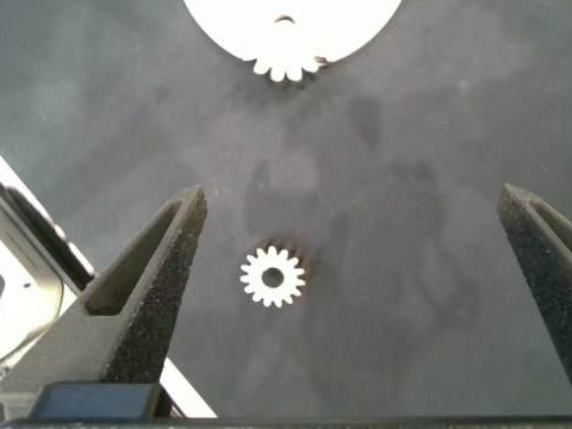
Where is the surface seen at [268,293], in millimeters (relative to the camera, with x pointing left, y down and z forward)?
(11, 51, 253)

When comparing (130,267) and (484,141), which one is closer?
(130,267)

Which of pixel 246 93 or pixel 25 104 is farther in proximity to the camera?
pixel 25 104

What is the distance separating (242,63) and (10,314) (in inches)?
12.20

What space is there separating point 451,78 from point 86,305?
0.223 metres

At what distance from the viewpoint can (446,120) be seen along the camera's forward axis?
9.09 inches

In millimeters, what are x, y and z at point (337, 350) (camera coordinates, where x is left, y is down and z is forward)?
(-39, 101, 283)

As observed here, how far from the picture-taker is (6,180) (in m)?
0.367

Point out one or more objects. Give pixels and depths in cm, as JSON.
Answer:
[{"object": "larger gear", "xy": [287, 66], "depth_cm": 23.6}, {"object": "plate", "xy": [287, 22], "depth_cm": 22.9}, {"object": "smaller gear", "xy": [273, 278], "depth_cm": 25.7}]

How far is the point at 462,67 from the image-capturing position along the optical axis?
0.222 metres

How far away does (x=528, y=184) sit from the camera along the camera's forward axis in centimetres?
23.1

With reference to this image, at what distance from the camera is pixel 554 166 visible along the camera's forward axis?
0.742 ft

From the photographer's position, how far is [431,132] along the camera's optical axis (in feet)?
0.768

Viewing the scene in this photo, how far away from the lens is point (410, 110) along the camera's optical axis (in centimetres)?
23.3

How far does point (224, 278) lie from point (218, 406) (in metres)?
0.112

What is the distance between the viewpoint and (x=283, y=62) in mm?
235

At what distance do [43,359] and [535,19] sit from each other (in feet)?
0.882

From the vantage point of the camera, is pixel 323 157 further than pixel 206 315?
No
